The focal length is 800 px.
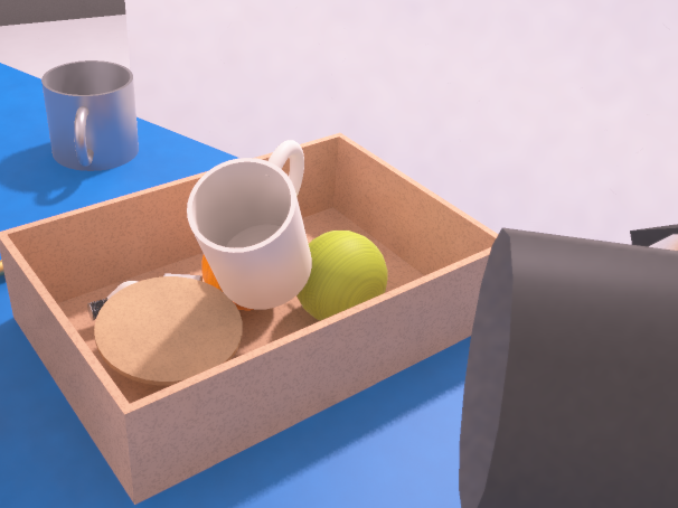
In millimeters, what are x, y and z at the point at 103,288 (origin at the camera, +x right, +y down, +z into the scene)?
(-182, 26, 612)

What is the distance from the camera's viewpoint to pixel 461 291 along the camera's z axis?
564 mm

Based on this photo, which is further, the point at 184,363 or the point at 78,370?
the point at 184,363

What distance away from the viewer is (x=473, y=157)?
107.4 centimetres

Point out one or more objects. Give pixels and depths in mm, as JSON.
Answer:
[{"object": "coaster", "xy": [167, 330], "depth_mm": 533}, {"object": "mug", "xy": [91, 114], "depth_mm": 728}]

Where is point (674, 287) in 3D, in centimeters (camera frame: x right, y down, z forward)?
(10.3, 1.0, 25.3)

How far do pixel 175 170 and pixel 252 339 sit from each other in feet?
0.857

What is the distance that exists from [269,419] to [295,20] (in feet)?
2.515

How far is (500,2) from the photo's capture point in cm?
95.9

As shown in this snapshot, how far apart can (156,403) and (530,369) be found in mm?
246

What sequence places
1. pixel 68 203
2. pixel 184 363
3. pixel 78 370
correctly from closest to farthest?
pixel 78 370 < pixel 184 363 < pixel 68 203

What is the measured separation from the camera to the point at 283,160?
51.1cm

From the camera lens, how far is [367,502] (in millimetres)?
473

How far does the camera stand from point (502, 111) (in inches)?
40.20

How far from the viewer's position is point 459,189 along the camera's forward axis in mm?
1110

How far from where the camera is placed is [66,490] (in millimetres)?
461

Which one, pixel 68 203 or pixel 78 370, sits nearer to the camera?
pixel 78 370

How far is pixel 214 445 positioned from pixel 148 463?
45mm
